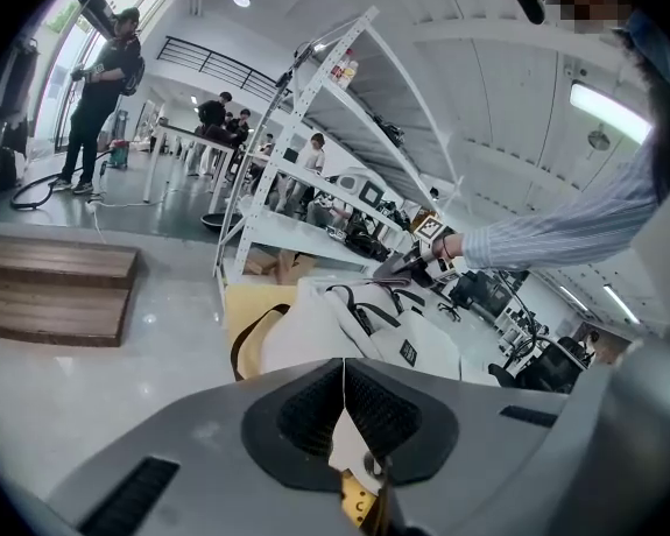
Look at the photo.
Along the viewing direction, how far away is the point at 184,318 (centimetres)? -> Roughly 90.3 centimetres from the viewpoint.
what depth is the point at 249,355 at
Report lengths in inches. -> Around 9.2 inches.
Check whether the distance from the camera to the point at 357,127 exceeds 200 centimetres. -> no
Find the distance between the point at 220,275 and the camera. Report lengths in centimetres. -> Approximately 123.4 centimetres.
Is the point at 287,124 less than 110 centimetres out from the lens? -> yes
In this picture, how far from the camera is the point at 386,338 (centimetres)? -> Its depth is about 23.3 centimetres.
